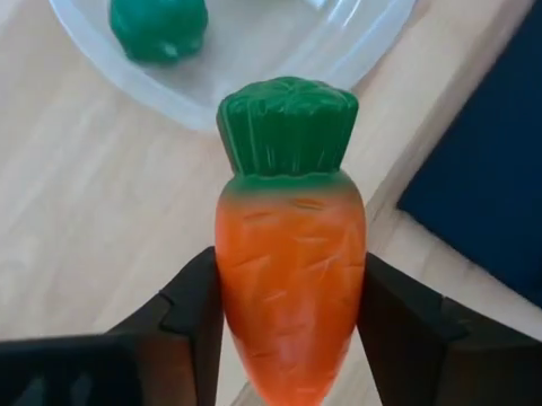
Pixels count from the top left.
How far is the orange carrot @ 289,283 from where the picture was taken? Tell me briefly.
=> The orange carrot @ 289,283 sits about 3.2 in away.
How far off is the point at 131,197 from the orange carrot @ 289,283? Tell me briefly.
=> The distance is about 6.1 in.
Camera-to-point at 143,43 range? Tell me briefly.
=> Somewhere near 6.8 in.
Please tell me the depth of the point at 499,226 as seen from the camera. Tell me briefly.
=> It's 7.9 in away.
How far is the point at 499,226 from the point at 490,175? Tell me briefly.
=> Around 1.1 in.
